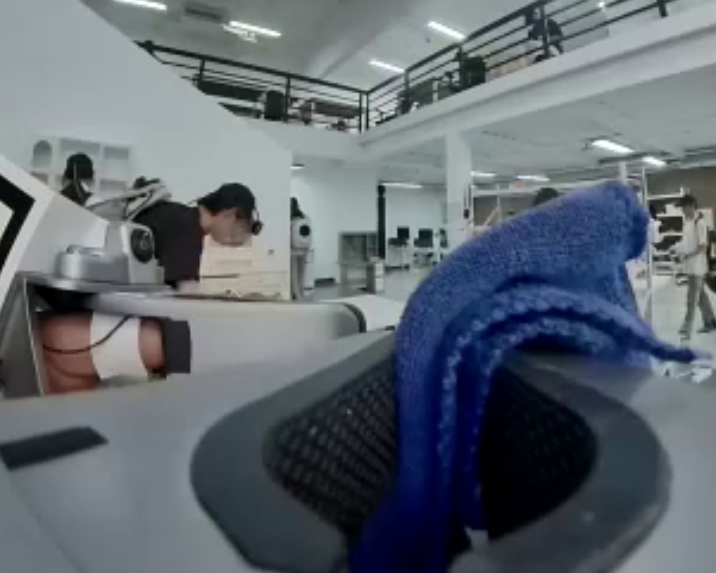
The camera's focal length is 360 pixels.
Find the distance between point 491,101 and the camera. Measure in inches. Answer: It's 135.5 inches away.
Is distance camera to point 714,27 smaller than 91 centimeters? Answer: No.
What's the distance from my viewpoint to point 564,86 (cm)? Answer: Point 564,86 sits about 262.1 centimeters away.
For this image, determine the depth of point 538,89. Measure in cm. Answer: Somewhere near 287.8 centimeters.
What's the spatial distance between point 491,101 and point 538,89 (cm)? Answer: Close to 66.2 centimeters.
